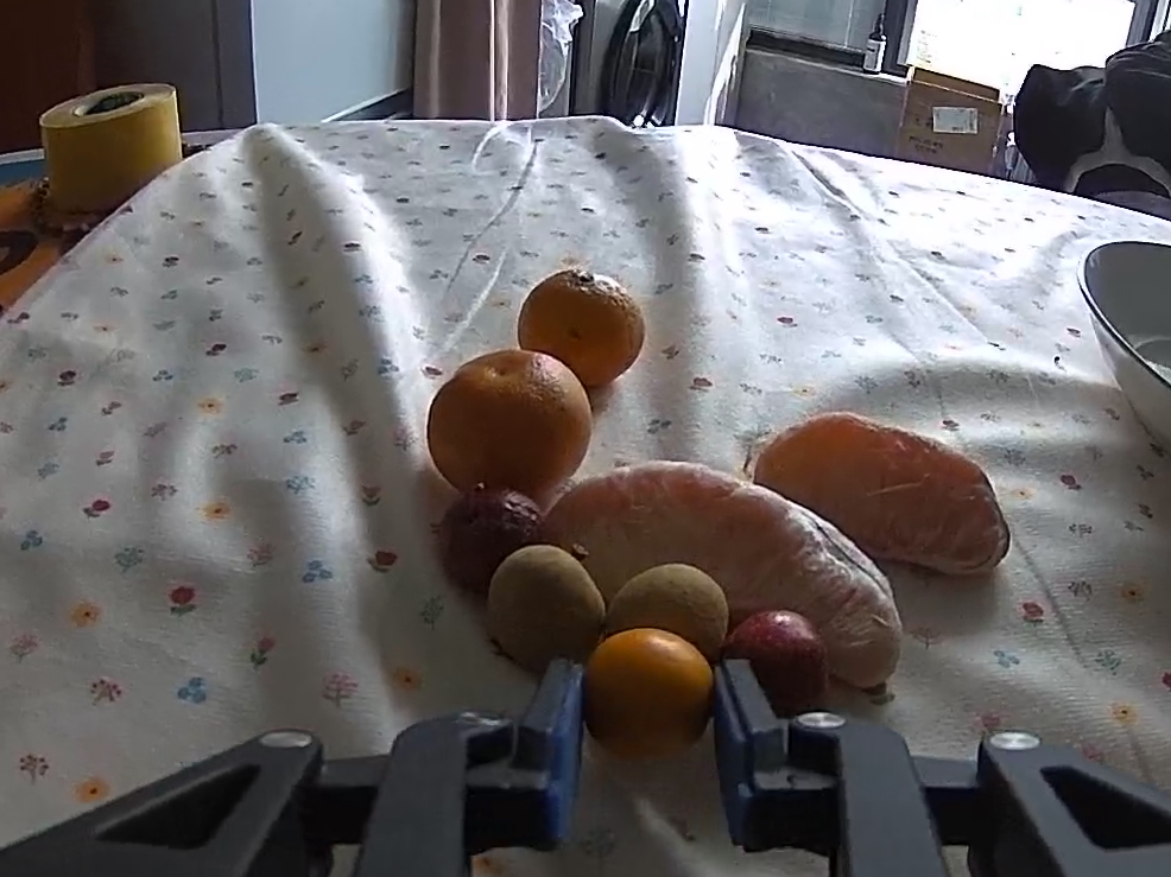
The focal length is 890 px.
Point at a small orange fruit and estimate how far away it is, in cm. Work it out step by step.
Position in the image: (649, 692)
Edge pixels: (649, 628), (649, 757)
Apparent size = 757 − 628 = 129 px
Physical size ≈ 2.2 cm
Distance = focal length × physical size ÷ apparent size = 890 × 2.2 ÷ 129 = 15.2 cm
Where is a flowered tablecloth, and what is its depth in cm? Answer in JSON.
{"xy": [130, 512], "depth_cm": 20.9}
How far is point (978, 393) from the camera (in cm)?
30.8
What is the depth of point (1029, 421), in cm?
29.9
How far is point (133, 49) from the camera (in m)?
0.811
